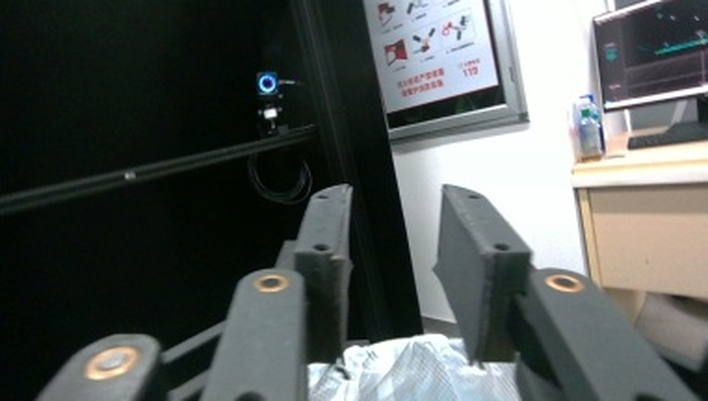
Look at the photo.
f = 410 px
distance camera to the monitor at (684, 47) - 127.4 centimetres
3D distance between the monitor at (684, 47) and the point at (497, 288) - 167.5 centimetres
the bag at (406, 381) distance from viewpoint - 27.9 centimetres
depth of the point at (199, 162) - 122.6 centimetres
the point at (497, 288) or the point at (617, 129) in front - the point at (497, 288)
